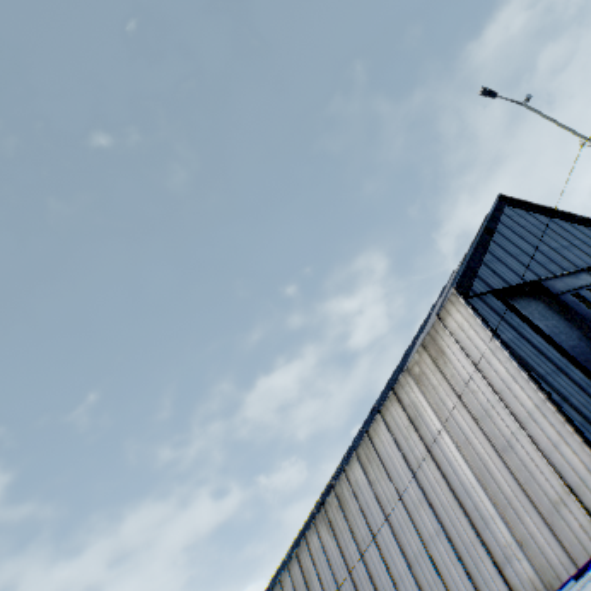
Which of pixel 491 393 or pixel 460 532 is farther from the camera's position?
pixel 460 532

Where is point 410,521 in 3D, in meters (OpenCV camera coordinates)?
(4.62, 8.75, 23.39)

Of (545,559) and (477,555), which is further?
(477,555)

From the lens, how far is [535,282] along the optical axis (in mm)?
24315

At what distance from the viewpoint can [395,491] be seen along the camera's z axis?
24.2 m

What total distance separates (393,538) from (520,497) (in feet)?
24.5

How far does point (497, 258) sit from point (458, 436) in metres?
8.63

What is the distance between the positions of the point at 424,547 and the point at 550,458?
740 cm

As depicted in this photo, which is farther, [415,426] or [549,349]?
[415,426]

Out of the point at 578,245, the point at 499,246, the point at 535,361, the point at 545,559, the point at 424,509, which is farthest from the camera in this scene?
the point at 578,245

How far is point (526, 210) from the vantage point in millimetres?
31482

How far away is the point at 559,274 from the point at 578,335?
3.58 metres

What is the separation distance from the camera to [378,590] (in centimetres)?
2556

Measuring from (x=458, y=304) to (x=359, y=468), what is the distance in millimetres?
10055

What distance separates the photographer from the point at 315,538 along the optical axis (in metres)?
30.3

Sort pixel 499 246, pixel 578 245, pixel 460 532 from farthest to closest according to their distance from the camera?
pixel 578 245 → pixel 499 246 → pixel 460 532

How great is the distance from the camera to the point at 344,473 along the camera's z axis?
90.8ft

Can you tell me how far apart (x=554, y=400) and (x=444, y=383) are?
4.32 metres

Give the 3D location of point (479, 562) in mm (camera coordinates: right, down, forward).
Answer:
(6341, 8951, 20427)

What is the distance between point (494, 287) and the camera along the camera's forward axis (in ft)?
75.1

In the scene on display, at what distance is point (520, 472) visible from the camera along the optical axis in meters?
18.7

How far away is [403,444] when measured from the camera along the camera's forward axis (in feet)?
78.3

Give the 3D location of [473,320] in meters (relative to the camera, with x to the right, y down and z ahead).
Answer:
(6.51, 0.75, 20.22)
